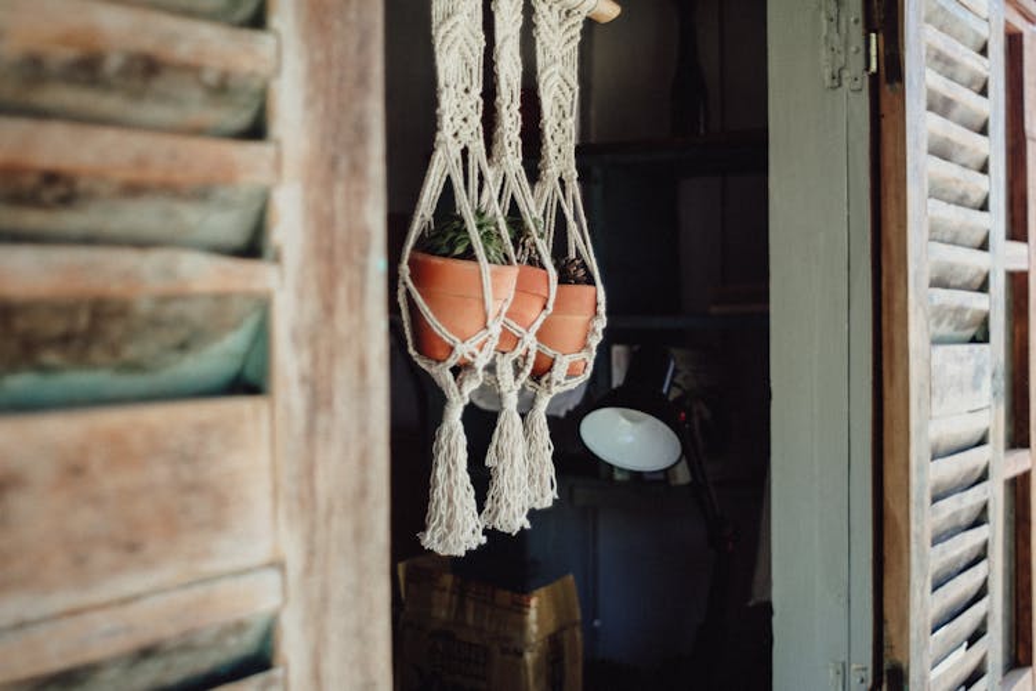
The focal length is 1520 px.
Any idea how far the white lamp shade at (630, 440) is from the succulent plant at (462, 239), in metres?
0.65 meters
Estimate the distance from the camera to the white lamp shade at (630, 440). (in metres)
2.25 meters
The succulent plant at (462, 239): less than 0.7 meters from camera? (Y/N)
N
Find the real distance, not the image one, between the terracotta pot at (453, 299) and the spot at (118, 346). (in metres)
0.52 meters
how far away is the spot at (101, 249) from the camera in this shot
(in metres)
1.20 meters
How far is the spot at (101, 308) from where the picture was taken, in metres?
1.21 meters
